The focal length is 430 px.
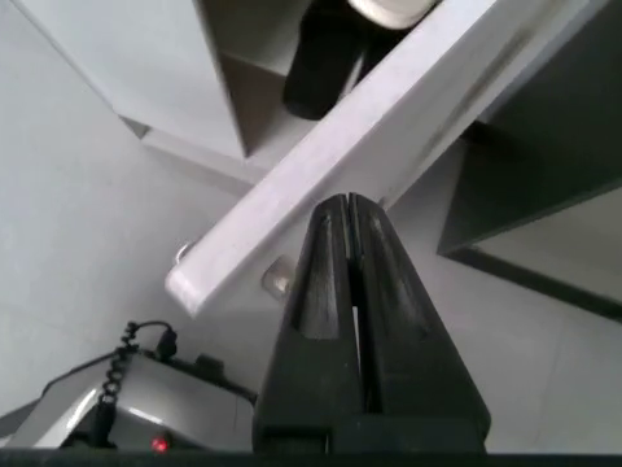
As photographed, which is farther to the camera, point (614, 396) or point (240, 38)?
point (614, 396)

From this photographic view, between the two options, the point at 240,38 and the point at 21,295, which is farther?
the point at 21,295

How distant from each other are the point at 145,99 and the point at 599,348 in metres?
1.08

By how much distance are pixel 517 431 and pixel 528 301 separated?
0.29 metres

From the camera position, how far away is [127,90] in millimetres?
712

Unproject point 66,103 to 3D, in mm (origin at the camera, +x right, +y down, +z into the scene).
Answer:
(-568, -303, 977)

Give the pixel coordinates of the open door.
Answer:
(358, 155)

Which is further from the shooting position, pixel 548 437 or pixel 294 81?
pixel 548 437

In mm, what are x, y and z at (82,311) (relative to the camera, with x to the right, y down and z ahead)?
(-508, 173, 937)

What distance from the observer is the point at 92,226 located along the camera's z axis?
36.89 inches

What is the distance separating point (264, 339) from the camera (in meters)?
0.92

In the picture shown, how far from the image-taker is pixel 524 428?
0.93 metres

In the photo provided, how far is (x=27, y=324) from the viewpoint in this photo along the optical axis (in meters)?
0.94

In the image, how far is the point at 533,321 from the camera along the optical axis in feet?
3.14

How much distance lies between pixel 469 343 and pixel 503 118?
19.67 inches

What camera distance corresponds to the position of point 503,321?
95.8 cm

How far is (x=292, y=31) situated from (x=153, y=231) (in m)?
0.54

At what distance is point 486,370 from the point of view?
0.95 meters
